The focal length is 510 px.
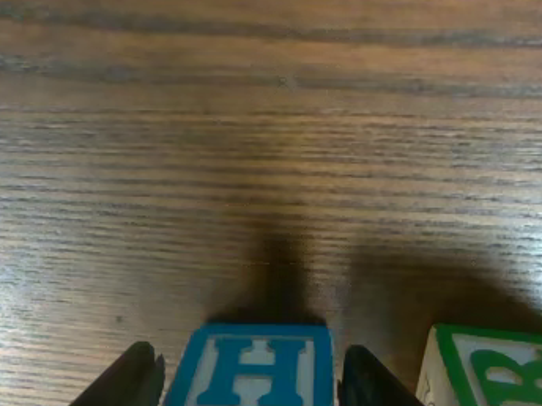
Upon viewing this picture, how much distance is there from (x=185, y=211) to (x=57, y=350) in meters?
0.050

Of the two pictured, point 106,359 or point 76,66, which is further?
point 106,359

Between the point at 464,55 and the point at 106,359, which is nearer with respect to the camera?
the point at 464,55

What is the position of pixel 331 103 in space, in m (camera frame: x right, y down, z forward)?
(0.011, -0.019, 0.097)

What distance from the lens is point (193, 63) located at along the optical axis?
0.096 meters

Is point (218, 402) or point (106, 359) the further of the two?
point (106, 359)

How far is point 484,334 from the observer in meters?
0.108

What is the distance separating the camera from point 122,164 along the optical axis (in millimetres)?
104

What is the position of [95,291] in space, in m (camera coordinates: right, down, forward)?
(-0.040, 0.020, 0.115)

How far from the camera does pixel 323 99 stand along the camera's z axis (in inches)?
3.80

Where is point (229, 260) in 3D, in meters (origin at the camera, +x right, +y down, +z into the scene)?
(-0.009, 0.012, 0.110)

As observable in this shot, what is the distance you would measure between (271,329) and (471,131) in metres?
0.057

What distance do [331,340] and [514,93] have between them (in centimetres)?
6.0

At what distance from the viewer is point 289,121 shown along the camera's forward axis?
9.8 centimetres

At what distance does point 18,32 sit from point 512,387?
0.114 m

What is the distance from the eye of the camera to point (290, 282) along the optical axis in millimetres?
110

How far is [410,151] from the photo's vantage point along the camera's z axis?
0.323 ft

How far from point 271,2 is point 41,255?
2.93 inches

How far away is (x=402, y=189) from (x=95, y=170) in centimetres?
6.3

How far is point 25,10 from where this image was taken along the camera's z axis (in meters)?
0.095

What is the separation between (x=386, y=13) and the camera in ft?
0.297
